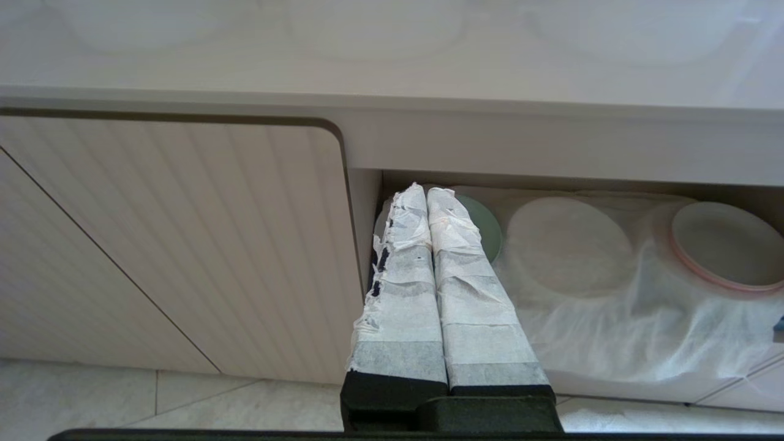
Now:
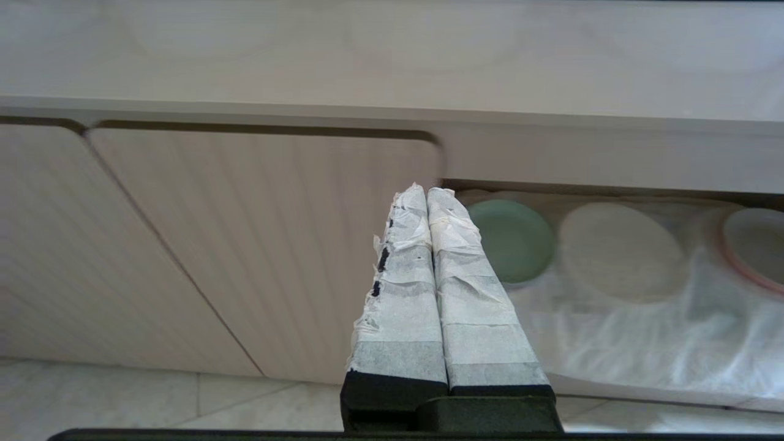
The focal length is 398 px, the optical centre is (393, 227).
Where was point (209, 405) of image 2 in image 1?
[167, 403]
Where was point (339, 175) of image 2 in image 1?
[241, 165]
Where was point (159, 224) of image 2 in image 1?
[77, 217]
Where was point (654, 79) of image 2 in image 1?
[555, 65]
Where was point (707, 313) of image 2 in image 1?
[652, 308]
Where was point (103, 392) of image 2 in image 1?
[61, 391]
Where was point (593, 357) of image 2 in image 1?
[541, 353]
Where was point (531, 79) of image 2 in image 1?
[428, 66]
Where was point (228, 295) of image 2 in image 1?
[164, 290]
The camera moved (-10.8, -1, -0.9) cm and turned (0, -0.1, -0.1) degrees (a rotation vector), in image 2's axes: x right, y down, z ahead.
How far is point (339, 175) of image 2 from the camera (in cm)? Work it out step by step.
Match in image 1: (241, 165)
Lens distortion: small
With the camera's turn undone = (241, 165) rotated by (0, 0.1, 0.1) degrees = (242, 165)
Parallax in x = 242 - 339 = -97 px
Pixels from centre = 242 - 393 = -151 px
Depth = (focal length * move right - pixels from centre * move ahead) / parallax = (398 * (-10.8) - (-151) * (-0.9)) / (-97) = (-4298.4 - 135.9) / (-97) = -4434.3 / (-97) = 45.7 cm
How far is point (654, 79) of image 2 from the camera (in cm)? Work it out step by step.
Match in image 1: (555, 65)
Lens distortion: small
With the camera's turn undone = (555, 65) rotated by (0, 0.1, 0.1) degrees = (556, 65)
Parallax in x = 556 - 654 = -98 px
Pixels from centre = 556 - 393 = 163 px
Depth = (focal length * move right - pixels from centre * move ahead) / parallax = (398 * (-10.8) - 163 * (-0.9)) / (-98) = (-4298.4 - (-146.7)) / (-98) = -4151.7 / (-98) = 42.4 cm
